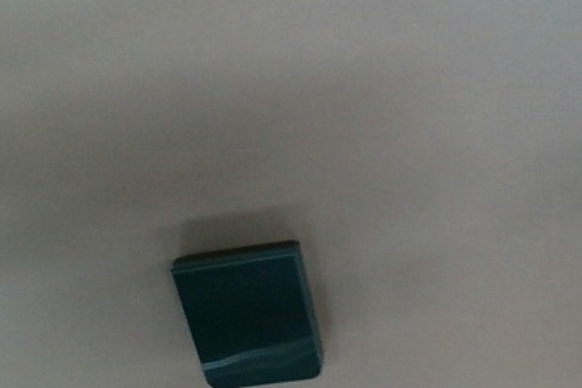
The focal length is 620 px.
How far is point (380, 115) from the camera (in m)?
0.315
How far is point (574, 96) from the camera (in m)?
0.307
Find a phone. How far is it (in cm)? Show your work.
Position in the image: (248, 317)
Opposite edges: (190, 329), (313, 304)
Size in the image = √((313 - 190)² + (329 - 304)²) = 126 px
Actual size ≈ 7.2 cm
Distance = focal length × actual size / size in the image = 620 × 7.2 / 126 = 35.4 cm
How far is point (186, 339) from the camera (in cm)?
37.2
